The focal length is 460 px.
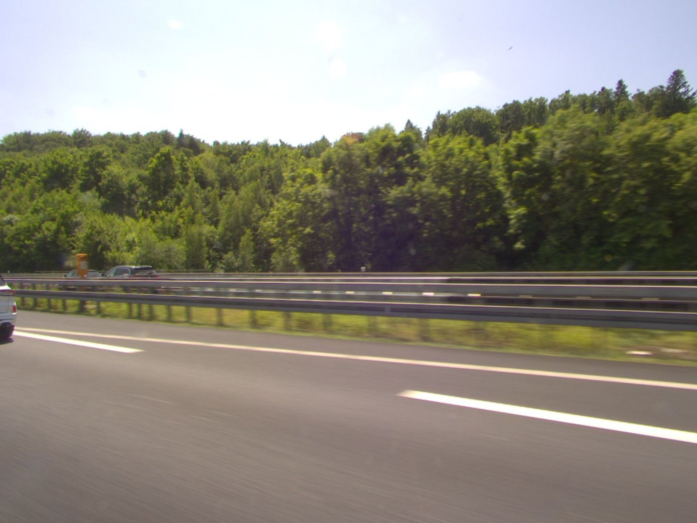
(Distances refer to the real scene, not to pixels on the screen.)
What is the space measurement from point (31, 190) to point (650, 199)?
89.8m

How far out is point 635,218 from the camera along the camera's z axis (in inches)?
1246

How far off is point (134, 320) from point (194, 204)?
66.4m

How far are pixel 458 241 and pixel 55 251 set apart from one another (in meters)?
55.4

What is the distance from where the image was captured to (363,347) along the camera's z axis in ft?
29.9

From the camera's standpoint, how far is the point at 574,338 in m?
8.92

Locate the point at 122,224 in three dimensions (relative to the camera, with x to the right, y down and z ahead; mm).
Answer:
(-34901, -5516, 73499)

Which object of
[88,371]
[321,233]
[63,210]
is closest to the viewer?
[88,371]

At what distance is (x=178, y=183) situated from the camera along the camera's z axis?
260 ft

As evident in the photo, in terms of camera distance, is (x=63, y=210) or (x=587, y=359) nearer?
(x=587, y=359)

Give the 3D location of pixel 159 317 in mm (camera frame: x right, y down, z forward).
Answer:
(-6291, 1814, 15760)

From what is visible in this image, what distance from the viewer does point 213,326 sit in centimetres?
1321

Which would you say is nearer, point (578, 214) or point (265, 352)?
point (265, 352)

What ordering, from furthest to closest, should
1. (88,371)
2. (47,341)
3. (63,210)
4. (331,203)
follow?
(63,210), (331,203), (47,341), (88,371)

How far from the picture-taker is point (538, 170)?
3783 centimetres

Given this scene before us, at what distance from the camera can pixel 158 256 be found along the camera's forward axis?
6456 centimetres

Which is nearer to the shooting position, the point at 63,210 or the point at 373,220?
the point at 373,220

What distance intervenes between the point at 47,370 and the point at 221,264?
6553 centimetres

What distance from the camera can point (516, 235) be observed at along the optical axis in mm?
41216

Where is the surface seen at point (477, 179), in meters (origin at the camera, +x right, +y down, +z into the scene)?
(10.99, -6.64, 38.73)

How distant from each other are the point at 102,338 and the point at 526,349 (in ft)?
30.4

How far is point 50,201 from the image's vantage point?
72195mm

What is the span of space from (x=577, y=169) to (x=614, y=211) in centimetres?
529
